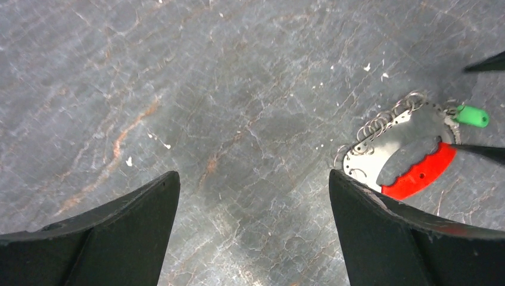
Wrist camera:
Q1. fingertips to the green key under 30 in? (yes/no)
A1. yes

